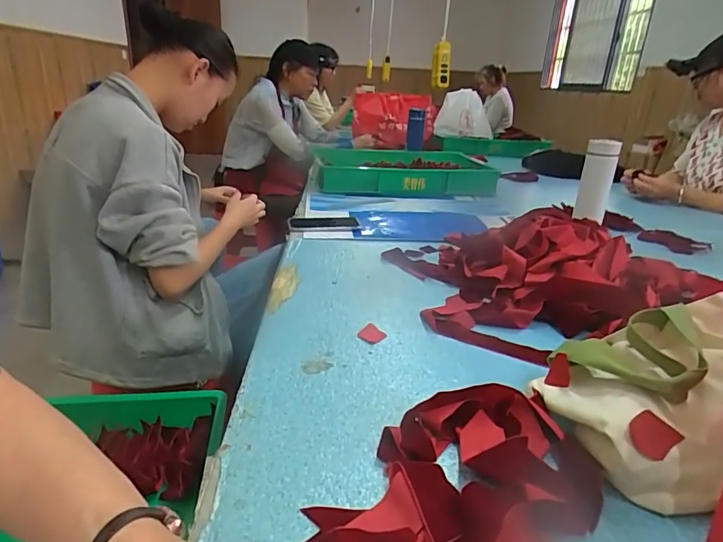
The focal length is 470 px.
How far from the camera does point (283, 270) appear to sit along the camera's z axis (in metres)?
0.817

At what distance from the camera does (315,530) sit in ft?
1.141

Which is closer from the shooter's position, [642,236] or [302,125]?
[642,236]

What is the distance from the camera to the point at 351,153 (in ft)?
5.650

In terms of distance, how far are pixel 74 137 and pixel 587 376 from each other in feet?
2.833

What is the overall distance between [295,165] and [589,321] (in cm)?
162.6

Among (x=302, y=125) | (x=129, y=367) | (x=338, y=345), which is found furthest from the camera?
(x=302, y=125)

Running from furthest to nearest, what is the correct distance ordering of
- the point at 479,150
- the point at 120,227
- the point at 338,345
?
the point at 479,150 → the point at 120,227 → the point at 338,345

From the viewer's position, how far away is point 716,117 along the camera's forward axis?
4.874 feet

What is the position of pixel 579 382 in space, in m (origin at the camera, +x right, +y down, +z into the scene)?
(0.221, 0.113, 0.485)

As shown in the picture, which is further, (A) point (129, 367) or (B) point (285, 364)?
(A) point (129, 367)

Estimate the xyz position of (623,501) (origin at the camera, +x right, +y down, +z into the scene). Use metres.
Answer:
(0.213, 0.188, 0.390)

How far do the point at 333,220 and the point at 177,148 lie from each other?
39.8 cm

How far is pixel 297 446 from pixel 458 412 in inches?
6.09

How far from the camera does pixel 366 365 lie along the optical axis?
0.560m

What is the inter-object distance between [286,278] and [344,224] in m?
0.329

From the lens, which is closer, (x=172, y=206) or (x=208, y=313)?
(x=172, y=206)

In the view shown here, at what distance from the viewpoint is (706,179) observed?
1.443 meters

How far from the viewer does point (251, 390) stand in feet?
1.637

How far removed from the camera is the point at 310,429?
1.470 feet

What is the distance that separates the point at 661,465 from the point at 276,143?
74.80 inches

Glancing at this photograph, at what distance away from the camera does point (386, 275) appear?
826 mm

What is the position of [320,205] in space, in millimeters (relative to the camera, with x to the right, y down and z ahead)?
(-109, -173, 1251)
